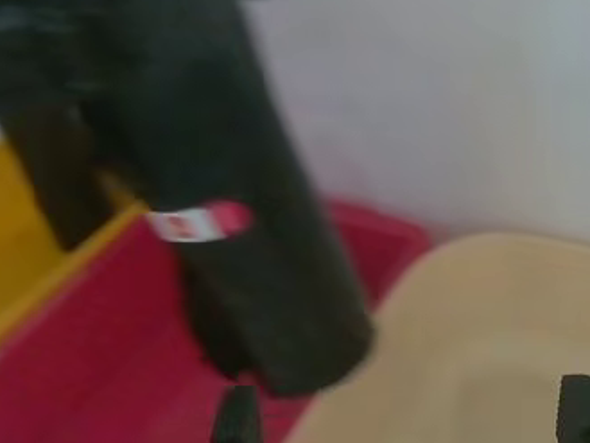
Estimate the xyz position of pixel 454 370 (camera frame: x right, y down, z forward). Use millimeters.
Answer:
(89, 83, 381)

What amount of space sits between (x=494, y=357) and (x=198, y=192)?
24.6 centimetres

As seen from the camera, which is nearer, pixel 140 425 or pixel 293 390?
pixel 293 390

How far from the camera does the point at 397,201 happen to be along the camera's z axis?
1.334ft

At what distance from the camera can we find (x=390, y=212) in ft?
1.367

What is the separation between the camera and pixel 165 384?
1.382 ft

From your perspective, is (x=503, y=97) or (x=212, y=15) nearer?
(x=212, y=15)

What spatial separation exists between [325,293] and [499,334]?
7.55 inches

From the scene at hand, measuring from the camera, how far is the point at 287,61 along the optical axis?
392mm

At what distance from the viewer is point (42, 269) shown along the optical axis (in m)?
0.532

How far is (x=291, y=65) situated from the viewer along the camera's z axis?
392mm

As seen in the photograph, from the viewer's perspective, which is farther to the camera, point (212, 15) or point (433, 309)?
point (433, 309)

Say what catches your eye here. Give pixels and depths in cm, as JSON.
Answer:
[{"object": "roll", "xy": [226, 183], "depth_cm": 19.2}]

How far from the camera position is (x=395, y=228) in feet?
1.265

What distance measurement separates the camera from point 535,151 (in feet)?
1.081

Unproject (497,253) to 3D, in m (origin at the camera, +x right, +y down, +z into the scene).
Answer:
(0.105, 0.017, 0.355)

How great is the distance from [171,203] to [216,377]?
0.796ft

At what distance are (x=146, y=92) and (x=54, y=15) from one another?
0.081 feet
